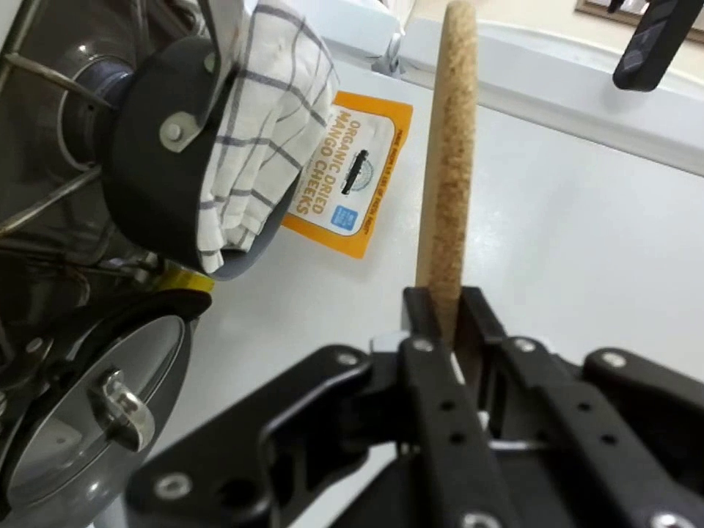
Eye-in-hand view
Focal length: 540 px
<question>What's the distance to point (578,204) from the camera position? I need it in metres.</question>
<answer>About 0.55 metres from the camera.</answer>
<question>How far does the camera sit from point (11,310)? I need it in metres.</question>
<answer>0.38 metres or so.</answer>
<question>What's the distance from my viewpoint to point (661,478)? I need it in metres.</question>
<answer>0.08 metres or so.</answer>
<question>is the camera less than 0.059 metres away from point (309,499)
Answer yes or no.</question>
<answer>No.</answer>
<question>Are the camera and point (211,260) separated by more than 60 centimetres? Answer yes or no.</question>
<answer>No.</answer>
